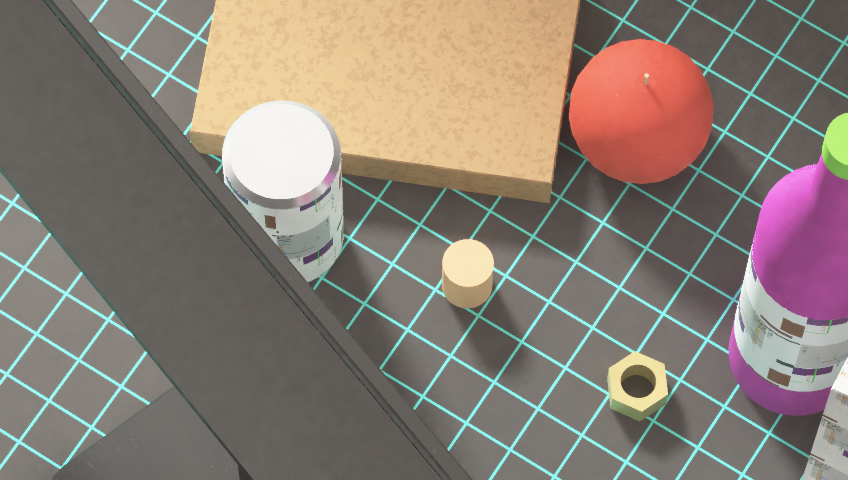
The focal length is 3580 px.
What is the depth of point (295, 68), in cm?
211.0
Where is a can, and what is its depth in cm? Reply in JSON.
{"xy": [289, 180], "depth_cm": 198.1}
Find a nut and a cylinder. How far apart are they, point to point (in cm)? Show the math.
Nut: pixel (640, 368), depth ≈ 205.8 cm
Cylinder: pixel (467, 273), depth ≈ 205.6 cm
Offset across the image ≈ 11.3 cm
Depth offset = 205.8 - 205.6 = 0.2 cm
Total distance = sqrt(offset across the image^2 + depth offset^2) = sqrt(11.3^2 + 0.2^2) = 11.3 cm
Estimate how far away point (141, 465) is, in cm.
203.4
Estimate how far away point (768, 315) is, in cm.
194.8
